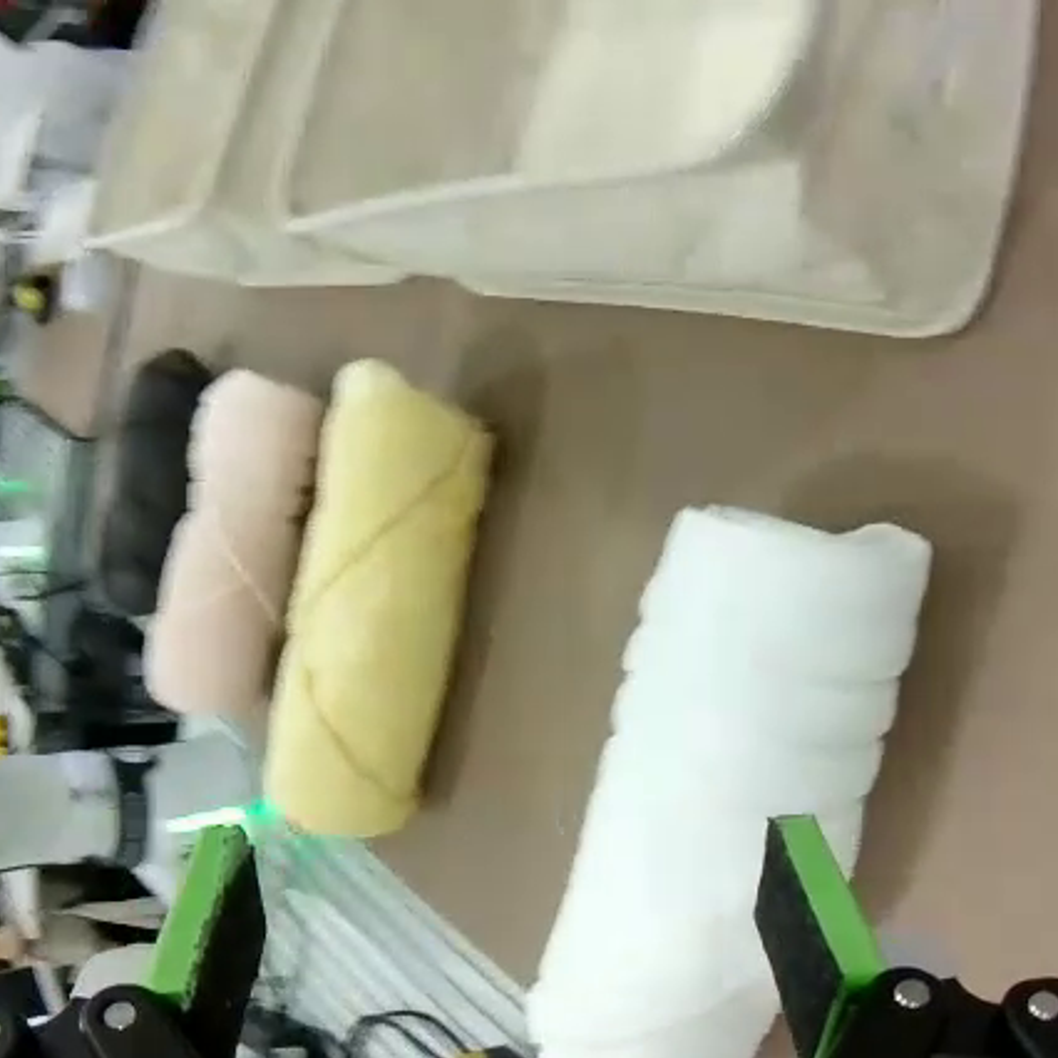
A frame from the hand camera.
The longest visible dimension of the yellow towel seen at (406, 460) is 22cm.
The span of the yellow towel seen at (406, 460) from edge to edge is 8cm.
